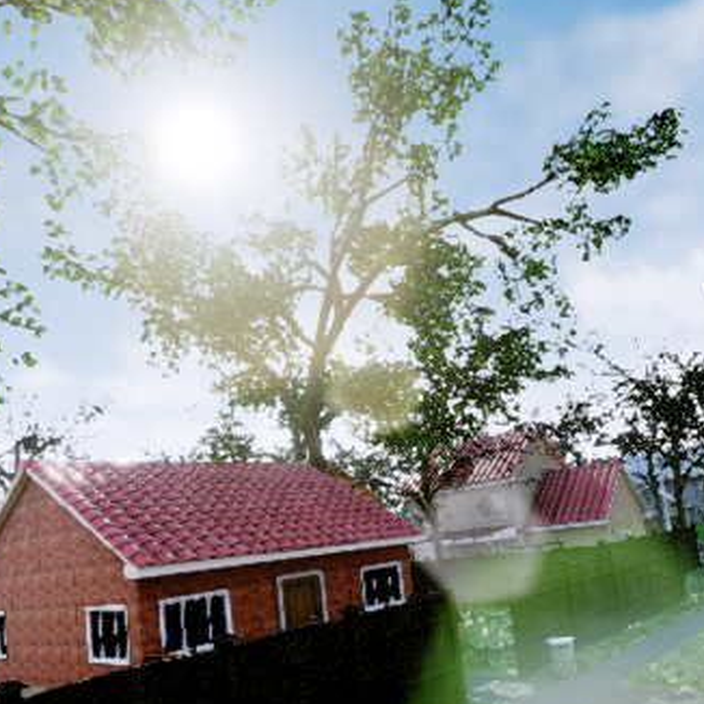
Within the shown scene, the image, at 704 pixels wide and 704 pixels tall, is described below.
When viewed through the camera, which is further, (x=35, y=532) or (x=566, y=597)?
(x=35, y=532)

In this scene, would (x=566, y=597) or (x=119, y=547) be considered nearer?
(x=119, y=547)

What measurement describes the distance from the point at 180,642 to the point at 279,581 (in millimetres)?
3340

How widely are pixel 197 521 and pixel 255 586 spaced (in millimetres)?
2394

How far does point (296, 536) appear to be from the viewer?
19459 millimetres

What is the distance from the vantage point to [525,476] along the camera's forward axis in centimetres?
4101

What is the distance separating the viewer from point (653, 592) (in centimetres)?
2199

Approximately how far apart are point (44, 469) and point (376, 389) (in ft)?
43.4

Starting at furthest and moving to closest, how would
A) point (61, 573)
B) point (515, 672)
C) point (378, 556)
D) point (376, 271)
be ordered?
point (376, 271) → point (378, 556) → point (61, 573) → point (515, 672)

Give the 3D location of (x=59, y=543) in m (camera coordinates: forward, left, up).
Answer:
(18.89, 7.80, -5.33)

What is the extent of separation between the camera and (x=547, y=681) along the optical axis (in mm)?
14980

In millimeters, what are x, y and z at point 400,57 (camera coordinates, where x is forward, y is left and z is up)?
(29456, -2113, 11271)

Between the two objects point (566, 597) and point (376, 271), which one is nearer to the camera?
point (566, 597)

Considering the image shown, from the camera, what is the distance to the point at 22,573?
2025 cm

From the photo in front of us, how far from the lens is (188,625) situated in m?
16.7

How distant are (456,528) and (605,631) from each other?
2298 cm

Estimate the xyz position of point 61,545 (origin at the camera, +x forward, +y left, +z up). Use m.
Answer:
(18.79, 7.71, -5.36)

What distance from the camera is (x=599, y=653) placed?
56.1 ft

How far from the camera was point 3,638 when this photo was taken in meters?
20.8

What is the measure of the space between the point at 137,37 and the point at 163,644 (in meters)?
14.9

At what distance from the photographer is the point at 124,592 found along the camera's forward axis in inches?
646

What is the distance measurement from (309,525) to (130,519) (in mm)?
5161

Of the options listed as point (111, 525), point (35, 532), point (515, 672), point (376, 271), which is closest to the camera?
point (515, 672)
